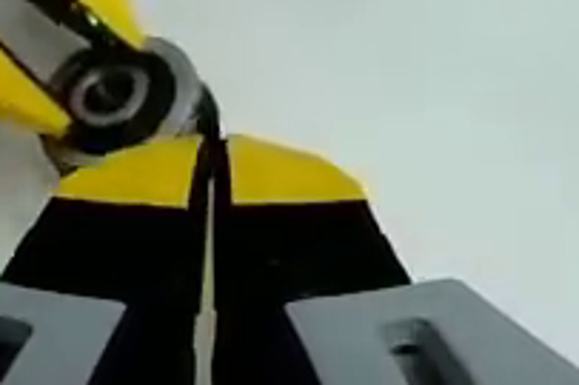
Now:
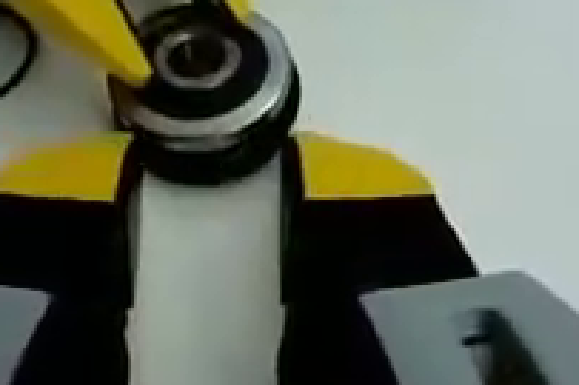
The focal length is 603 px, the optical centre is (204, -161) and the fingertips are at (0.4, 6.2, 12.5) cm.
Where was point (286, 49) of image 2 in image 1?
[188, 63]
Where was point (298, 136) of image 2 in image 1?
[226, 141]
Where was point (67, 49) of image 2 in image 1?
[1, 123]
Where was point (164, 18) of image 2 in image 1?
[71, 67]
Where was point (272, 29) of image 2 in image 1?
[171, 48]
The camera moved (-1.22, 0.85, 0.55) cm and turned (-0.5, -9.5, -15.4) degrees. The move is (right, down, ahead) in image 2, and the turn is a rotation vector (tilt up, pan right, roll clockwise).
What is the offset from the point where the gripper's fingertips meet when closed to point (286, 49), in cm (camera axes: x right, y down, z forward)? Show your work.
Match in image 1: (188, 63)
Lens distortion: too large to triangulate
Estimated depth ~ 13.1 cm
Right of the camera ~ 1.9 cm
Down from the camera ~ 4.8 cm
Offset = (right, down, depth) - fingertips = (1.9, 4.8, 13.1) - (0.4, 6.2, 12.5) = (1.5, -1.4, 0.6) cm
Would the fingertips close on that exact spot? maybe
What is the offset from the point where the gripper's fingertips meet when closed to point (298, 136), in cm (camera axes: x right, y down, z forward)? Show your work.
Match in image 1: (226, 141)
Lens distortion: too large to triangulate
Estimated depth ~ 10.3 cm
Right of the camera ~ 1.8 cm
Down from the camera ~ 5.6 cm
Offset = (right, down, depth) - fingertips = (1.8, 5.6, 10.3) - (0.4, 6.2, 12.5) = (1.4, -0.6, -2.2) cm
Would the fingertips close on that exact spot? yes
